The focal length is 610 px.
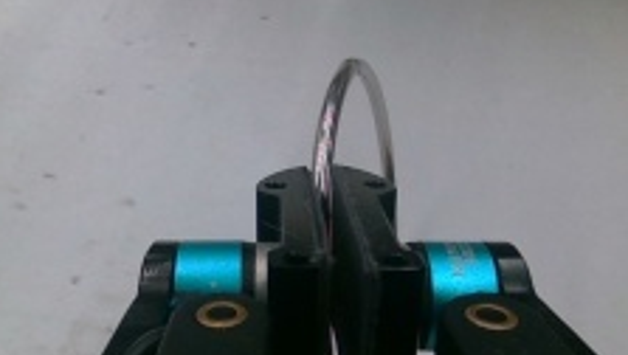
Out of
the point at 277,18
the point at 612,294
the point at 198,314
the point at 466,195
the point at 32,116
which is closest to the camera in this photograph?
the point at 198,314

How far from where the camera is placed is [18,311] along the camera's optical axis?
0.591 ft

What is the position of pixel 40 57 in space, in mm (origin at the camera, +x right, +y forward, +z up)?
(-113, 248, 50)

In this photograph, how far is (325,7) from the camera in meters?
0.265

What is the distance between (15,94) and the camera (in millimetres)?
236

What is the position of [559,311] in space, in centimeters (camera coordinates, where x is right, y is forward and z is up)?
(7.1, 18.3, -4.0)

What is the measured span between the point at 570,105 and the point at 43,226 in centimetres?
19.1

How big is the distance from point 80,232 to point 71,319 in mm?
32

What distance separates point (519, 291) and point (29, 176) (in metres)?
0.180

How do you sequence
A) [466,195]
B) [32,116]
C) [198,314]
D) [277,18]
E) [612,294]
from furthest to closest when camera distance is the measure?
[277,18] > [32,116] > [466,195] > [612,294] > [198,314]

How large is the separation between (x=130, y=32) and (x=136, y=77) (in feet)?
0.091

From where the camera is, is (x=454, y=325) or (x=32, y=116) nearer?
(x=454, y=325)

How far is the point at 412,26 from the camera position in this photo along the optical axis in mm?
257

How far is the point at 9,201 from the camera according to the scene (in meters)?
0.204

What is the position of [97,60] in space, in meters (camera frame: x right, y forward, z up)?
(-0.089, 0.246, 0.048)

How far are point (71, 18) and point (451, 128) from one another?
0.167 m

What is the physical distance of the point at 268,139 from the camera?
8.71 inches

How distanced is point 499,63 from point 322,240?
0.579ft

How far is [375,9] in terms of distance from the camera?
26.4 centimetres

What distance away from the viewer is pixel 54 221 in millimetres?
200

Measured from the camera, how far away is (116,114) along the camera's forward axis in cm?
22.9

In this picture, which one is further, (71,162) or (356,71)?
(356,71)

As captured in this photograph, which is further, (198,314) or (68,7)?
(68,7)
